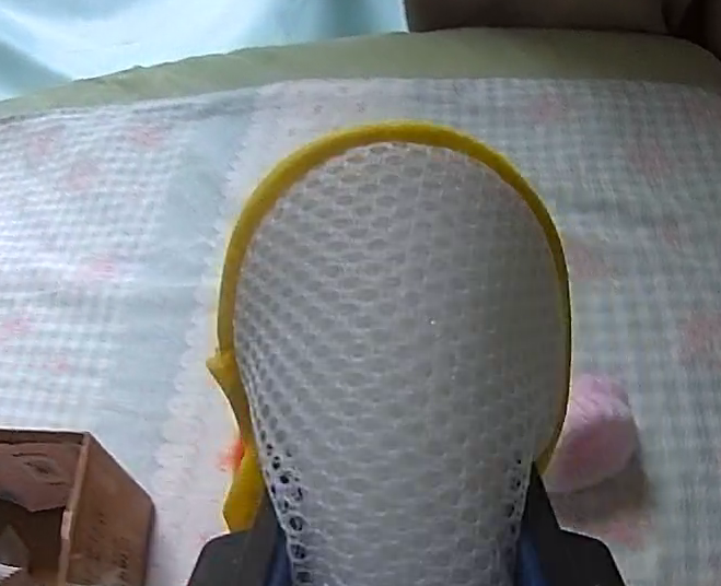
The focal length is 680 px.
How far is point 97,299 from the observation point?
23.20 inches

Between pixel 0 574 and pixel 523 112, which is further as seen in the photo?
pixel 523 112

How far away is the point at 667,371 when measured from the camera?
43.9 cm

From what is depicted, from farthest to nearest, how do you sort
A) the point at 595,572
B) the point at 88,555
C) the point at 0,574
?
the point at 0,574 → the point at 88,555 → the point at 595,572

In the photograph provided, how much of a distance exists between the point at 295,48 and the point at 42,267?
16.37 inches

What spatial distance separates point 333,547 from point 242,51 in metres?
0.85

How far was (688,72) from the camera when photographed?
67.4 centimetres

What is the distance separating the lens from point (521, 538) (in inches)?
3.76

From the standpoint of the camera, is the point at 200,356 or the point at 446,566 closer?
the point at 446,566

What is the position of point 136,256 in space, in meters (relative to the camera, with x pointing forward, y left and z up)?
(0.618, 0.214, 0.036)

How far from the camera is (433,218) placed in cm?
10.6

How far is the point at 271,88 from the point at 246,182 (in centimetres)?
15.9

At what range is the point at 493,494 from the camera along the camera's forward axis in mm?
97

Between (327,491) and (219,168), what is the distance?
0.61 metres

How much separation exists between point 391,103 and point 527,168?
17.4 centimetres

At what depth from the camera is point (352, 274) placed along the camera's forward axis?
4.13 inches

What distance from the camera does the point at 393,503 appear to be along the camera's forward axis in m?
0.09

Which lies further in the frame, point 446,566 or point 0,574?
point 0,574

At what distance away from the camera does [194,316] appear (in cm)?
55.5

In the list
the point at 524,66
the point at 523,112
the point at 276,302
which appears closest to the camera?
the point at 276,302

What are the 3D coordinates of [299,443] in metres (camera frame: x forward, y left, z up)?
(0.102, 0.010, -0.023)

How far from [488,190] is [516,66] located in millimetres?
662

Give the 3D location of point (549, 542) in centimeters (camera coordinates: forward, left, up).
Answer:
(9.0, -2.7, -3.6)
